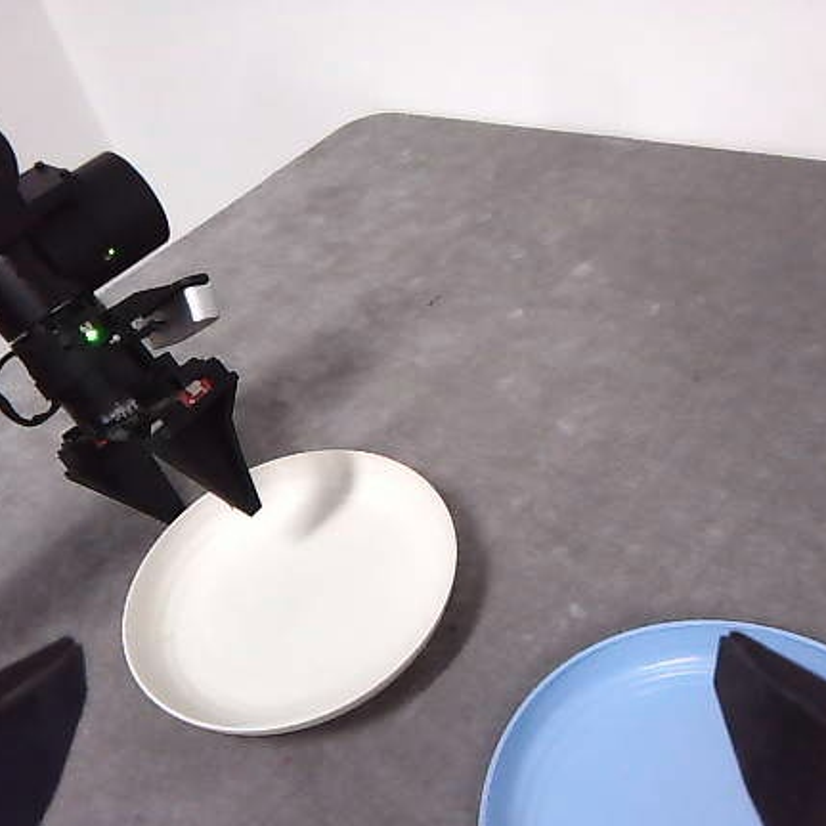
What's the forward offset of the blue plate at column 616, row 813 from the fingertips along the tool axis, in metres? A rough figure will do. Roughly 0.19 m.
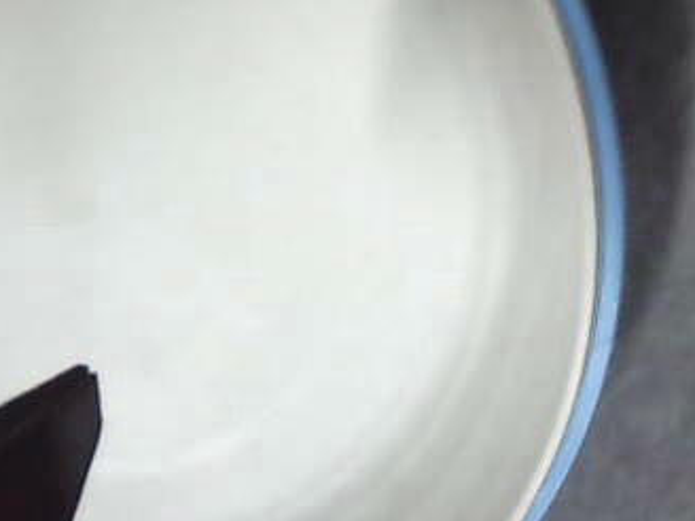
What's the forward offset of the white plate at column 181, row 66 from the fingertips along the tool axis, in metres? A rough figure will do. Roughly 0.08 m.
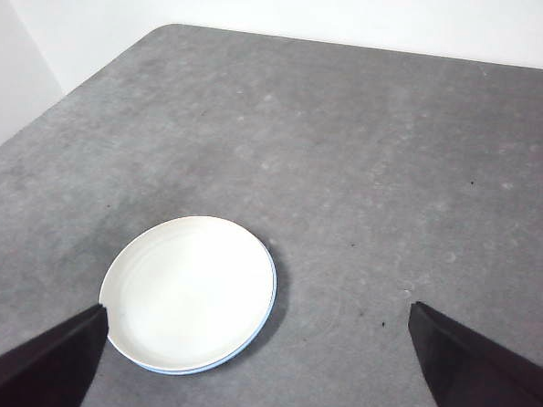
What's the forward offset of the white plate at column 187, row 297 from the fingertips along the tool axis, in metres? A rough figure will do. Roughly 0.33 m.
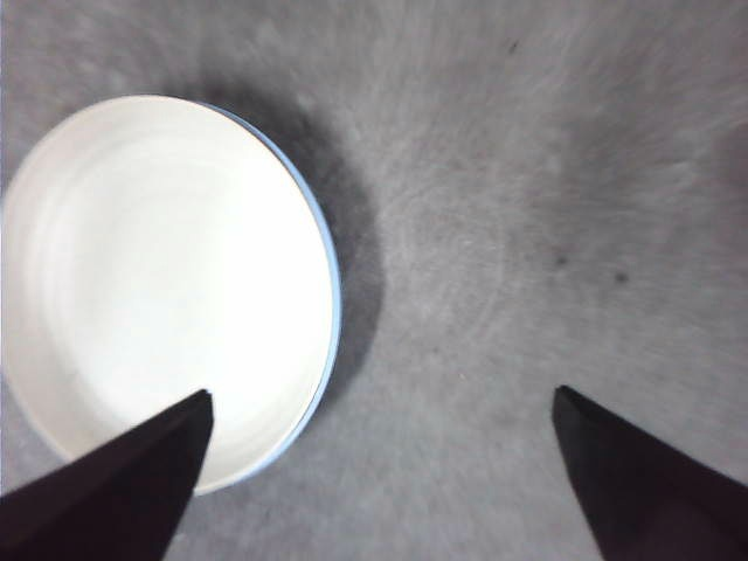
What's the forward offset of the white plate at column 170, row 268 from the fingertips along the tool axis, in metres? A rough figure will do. Roughly 0.18 m.
